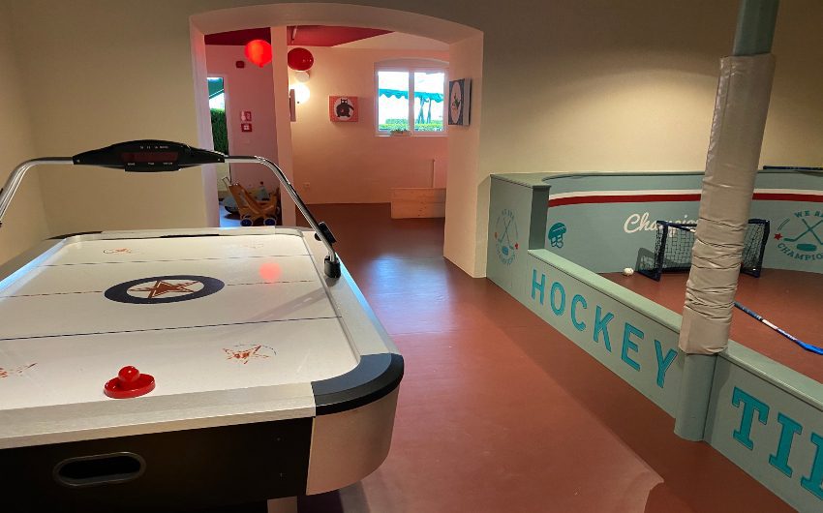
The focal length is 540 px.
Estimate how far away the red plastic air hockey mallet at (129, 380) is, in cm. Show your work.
Edges: (103, 385), (155, 380)
Real size ≈ 12.3 cm
Size in pixels = √((155 − 103)² + (385 − 380)²) = 52 px
Depth = focal length × real size ÷ size in pixels = 540 × 12.3 ÷ 52 = 127.7 cm
